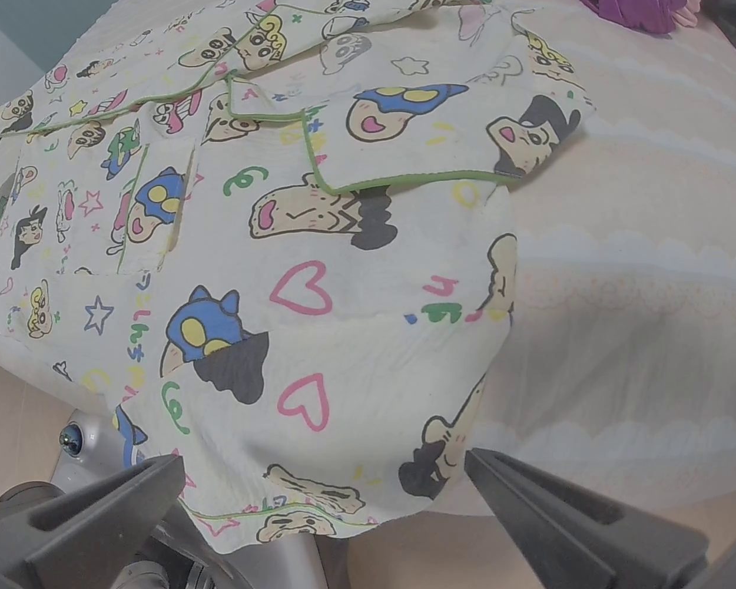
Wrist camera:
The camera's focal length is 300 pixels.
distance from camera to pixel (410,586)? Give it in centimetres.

40

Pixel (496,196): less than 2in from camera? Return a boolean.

False

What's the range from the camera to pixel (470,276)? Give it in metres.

0.10

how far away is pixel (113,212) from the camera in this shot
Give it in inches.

6

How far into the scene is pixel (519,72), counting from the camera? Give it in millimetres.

132

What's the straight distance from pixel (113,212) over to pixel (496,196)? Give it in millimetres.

217

